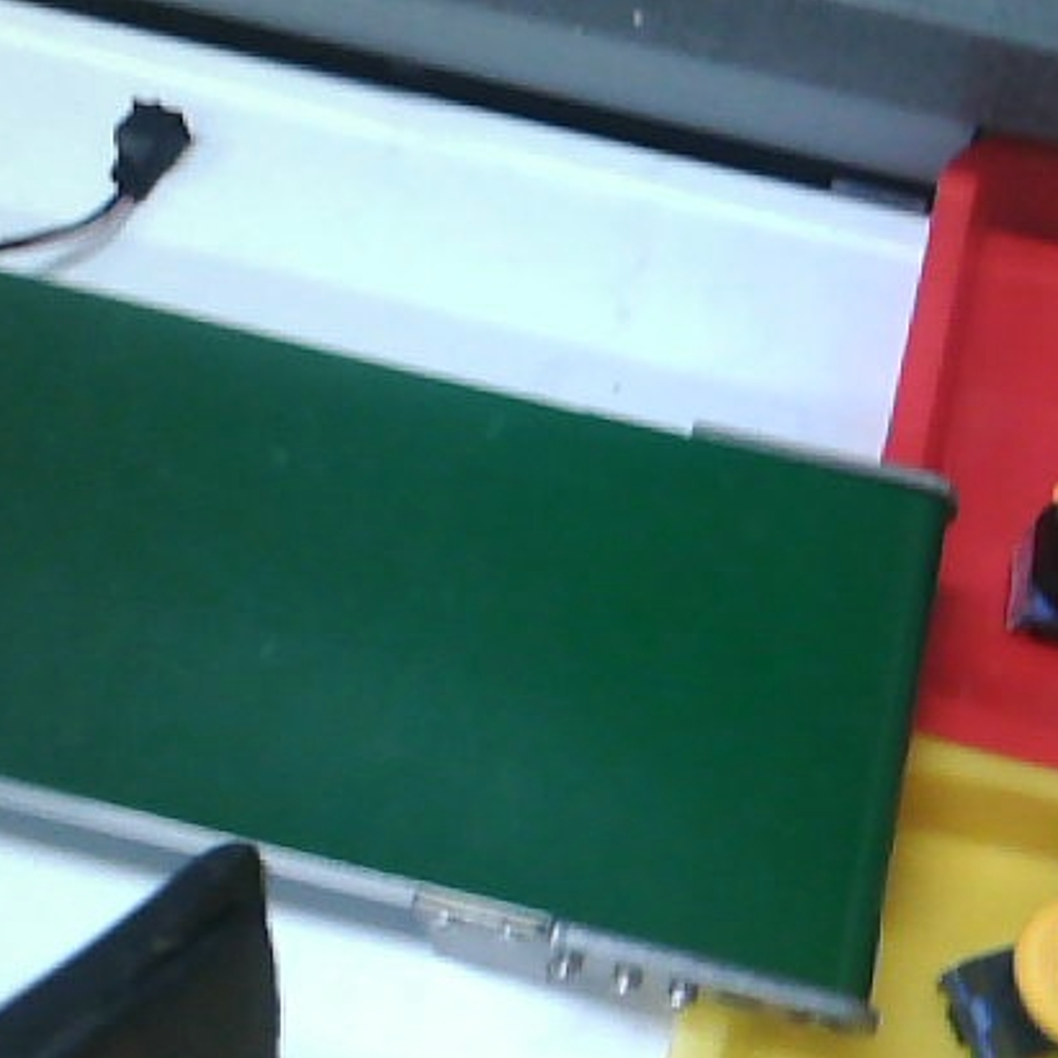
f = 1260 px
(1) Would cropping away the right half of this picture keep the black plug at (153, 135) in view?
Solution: yes
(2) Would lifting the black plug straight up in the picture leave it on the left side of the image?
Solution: yes
